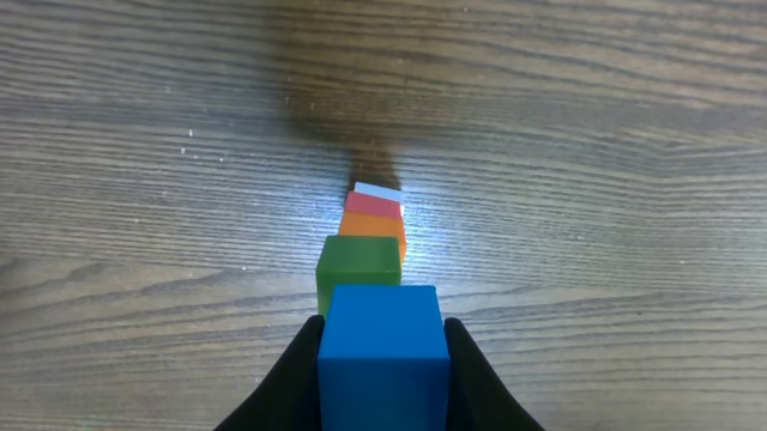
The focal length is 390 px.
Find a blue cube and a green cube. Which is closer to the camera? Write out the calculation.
Blue cube: at (385, 358), depth ≈ 7.8 cm
Green cube: at (372, 261), depth ≈ 12.6 cm
Comparison: 7.8 < 12.6
Closer to the camera: blue cube
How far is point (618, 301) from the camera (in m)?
0.240
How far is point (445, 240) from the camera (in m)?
0.226
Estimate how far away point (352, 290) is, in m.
0.098
